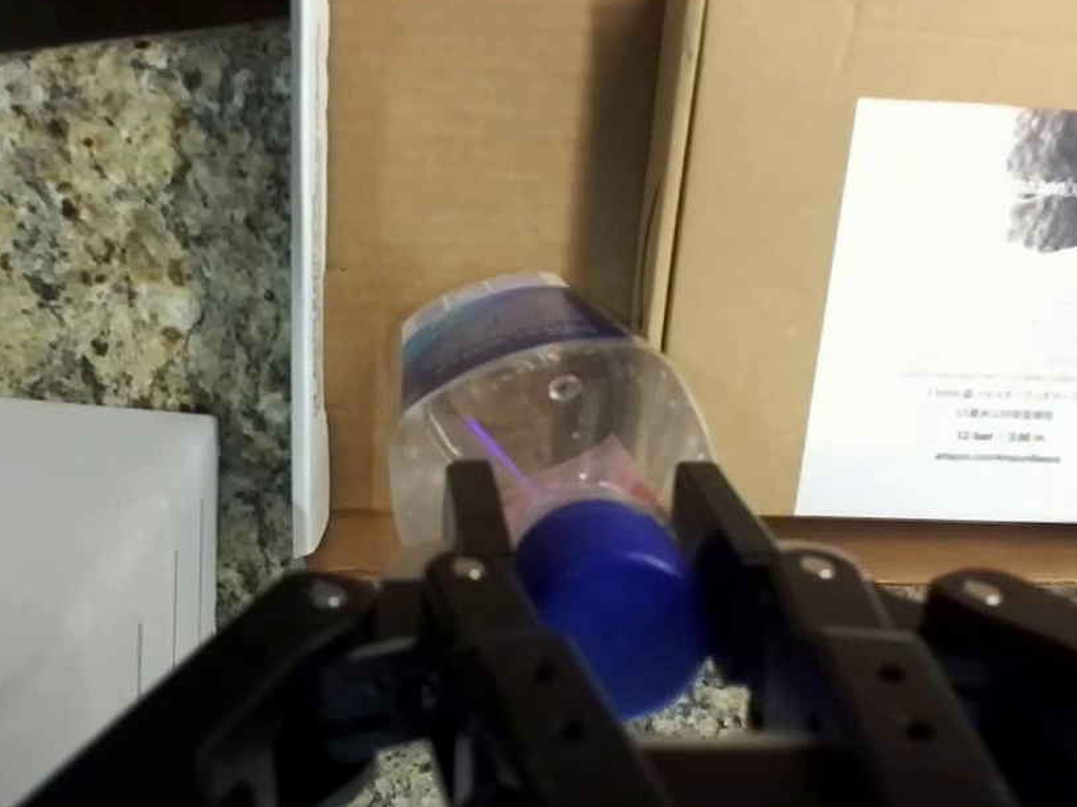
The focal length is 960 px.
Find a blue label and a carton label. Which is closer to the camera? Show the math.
Blue label: pixel (520, 318), depth ≈ 21.6 cm
Carton label: pixel (1039, 222), depth ≈ 28.6 cm
Depths: 21.6 < 28.6
Closer: blue label
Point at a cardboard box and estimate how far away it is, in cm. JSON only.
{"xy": [835, 62], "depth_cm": 27.0}
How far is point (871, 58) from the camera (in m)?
0.271
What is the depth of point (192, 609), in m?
0.285
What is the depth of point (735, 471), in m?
0.302
